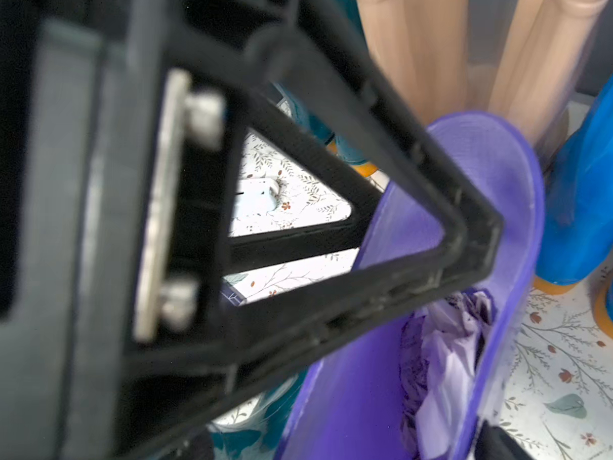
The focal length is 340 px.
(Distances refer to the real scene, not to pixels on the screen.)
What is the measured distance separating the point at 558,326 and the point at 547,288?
37 mm

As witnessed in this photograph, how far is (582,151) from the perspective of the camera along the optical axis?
21.4 cm

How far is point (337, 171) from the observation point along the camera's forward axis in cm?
11.7

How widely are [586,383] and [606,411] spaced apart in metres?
0.024

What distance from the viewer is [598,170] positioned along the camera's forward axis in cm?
19.3

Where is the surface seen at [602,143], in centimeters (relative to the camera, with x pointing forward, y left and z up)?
(18.6, -17.8, 4.9)

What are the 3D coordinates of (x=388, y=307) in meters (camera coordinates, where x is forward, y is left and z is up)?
(0.067, -0.017, -0.015)

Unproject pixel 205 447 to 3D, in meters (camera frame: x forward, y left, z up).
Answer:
(0.093, 0.027, -0.055)

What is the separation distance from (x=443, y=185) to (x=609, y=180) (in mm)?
197

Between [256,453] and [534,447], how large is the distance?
0.238 metres

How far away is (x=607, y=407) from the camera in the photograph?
10.37 inches

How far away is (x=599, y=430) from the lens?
25.7 cm

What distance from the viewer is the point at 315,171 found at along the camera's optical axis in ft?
0.377

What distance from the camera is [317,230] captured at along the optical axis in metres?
0.121

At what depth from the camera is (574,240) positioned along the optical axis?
0.823 ft

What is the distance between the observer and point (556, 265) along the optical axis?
286 mm
